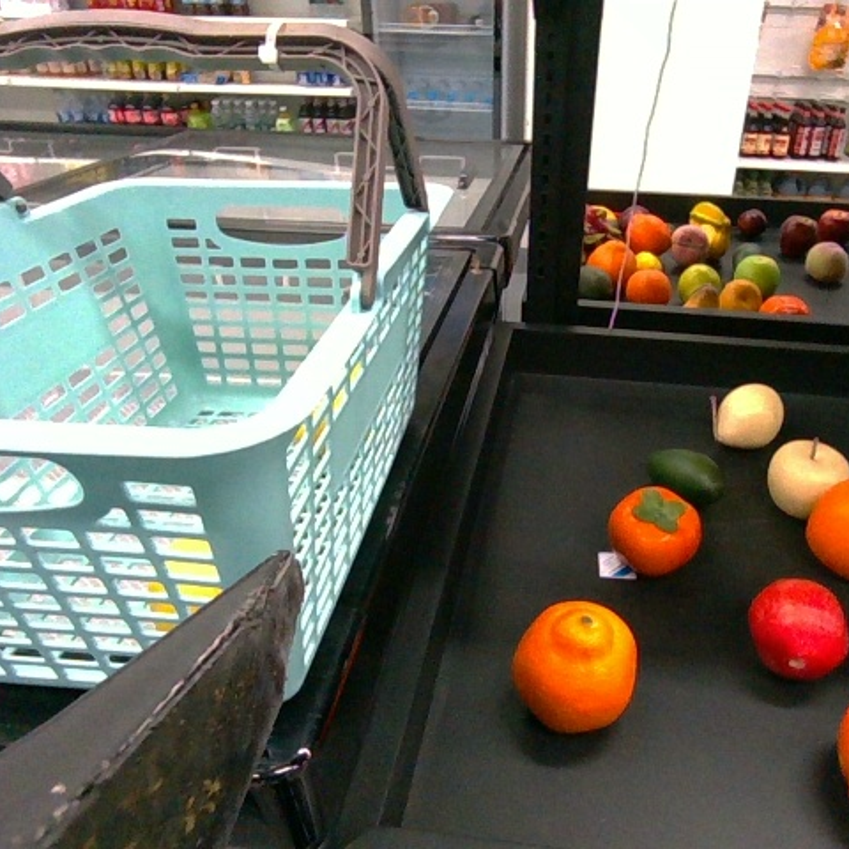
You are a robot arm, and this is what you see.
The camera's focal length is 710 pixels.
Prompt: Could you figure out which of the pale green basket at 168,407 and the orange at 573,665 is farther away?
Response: the pale green basket

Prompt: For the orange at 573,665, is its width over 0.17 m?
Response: no

